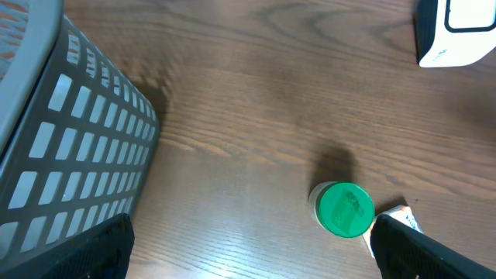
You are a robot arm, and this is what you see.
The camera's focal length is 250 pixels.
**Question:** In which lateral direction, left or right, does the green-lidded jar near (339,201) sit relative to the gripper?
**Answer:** Right.

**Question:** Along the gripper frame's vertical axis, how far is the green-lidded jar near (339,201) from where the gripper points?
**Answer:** Down: 12.8 cm.

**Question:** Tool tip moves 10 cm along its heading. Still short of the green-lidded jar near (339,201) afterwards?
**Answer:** Yes.

